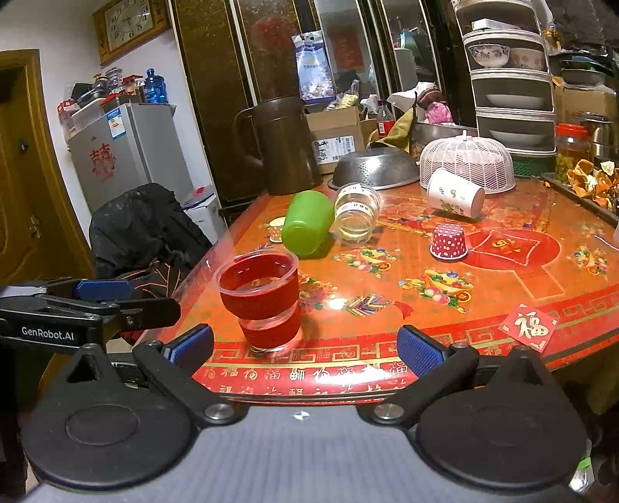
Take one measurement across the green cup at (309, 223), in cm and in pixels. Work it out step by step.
Physical size ≈ 6.2 cm
Endpoints: (286, 214), (328, 231)
Size in the image = √((328 − 286)² + (231 − 214)²) = 45 px
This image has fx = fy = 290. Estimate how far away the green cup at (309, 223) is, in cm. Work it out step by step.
Distance = focal length × physical size / size in the image = 290 × 6.2 / 45 = 40.0 cm
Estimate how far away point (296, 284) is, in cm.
23.1
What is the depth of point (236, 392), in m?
0.221
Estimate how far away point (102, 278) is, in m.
0.984
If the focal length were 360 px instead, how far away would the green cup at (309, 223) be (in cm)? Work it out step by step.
Distance = focal length × physical size / size in the image = 360 × 6.2 / 45 = 49.6 cm
